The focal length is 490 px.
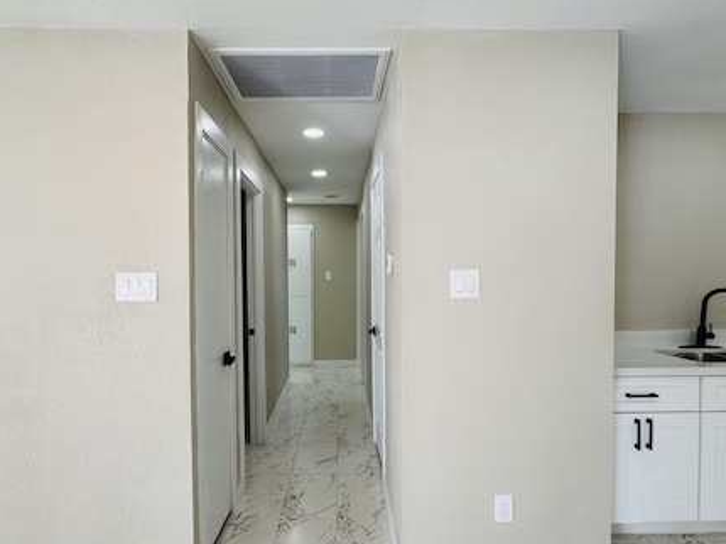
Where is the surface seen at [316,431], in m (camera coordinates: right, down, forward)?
(-0.40, 1.36, 4.10)

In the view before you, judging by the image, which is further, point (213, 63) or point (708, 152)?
point (708, 152)

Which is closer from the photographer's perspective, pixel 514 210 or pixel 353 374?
pixel 514 210

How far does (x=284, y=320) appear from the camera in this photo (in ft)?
16.7

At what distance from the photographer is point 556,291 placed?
2.07 metres

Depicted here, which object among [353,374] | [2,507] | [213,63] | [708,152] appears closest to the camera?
[2,507]

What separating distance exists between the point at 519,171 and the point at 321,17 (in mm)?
993

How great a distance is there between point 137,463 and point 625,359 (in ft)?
7.86

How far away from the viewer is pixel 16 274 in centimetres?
194

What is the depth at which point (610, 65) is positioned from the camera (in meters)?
2.09

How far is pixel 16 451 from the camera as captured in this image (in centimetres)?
191

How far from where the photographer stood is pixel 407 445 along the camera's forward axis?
6.66ft

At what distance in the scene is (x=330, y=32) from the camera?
80.6 inches

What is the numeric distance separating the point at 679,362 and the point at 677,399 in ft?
0.74

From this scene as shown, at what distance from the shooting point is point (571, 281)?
207 cm

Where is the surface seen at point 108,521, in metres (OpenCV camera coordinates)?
(-1.04, 1.02, 1.93)

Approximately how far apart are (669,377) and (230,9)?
8.16 ft

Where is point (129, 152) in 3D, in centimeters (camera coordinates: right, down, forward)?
(-95, -48, 198)

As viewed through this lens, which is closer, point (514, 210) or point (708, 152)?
point (514, 210)

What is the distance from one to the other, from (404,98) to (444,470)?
1544 millimetres

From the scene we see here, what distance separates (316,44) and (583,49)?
111cm

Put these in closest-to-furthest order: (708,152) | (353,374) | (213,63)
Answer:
1. (213,63)
2. (708,152)
3. (353,374)

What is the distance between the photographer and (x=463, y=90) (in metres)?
2.05
